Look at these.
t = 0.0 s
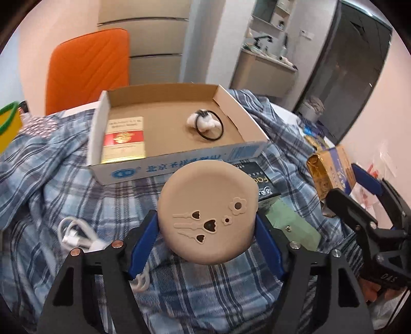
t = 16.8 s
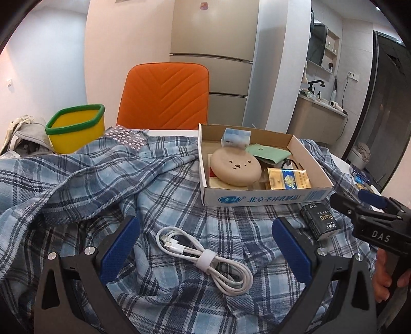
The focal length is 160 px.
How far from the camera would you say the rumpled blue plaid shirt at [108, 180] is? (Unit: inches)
The depth is 7.2 inches.

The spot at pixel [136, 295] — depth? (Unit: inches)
About 4.0 inches from the camera.

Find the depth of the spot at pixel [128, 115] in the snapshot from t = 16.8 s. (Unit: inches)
It's about 22.0 inches away.

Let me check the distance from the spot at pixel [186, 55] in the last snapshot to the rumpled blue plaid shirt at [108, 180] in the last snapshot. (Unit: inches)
Just about 34.7 inches.

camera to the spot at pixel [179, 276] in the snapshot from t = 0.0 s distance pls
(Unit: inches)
4.8 inches from the camera.

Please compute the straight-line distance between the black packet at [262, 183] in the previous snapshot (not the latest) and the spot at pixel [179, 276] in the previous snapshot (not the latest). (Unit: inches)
Close to 5.4 inches.

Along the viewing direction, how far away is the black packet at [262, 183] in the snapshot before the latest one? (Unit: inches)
It's 7.0 inches away.

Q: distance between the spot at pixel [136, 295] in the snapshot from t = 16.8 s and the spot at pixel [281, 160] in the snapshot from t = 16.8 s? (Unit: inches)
~11.9 inches

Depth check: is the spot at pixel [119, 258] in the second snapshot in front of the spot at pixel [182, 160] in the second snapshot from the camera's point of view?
Yes

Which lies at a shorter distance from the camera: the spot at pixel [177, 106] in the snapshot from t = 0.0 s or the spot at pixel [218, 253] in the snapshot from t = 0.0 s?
Closer: the spot at pixel [218, 253] in the snapshot from t = 0.0 s

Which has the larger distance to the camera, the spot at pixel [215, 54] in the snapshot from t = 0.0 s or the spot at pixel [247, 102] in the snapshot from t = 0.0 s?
I'd go with the spot at pixel [215, 54] in the snapshot from t = 0.0 s.

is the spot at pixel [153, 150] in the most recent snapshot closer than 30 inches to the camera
Yes

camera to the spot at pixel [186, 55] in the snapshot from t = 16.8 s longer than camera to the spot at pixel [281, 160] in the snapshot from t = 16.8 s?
Yes

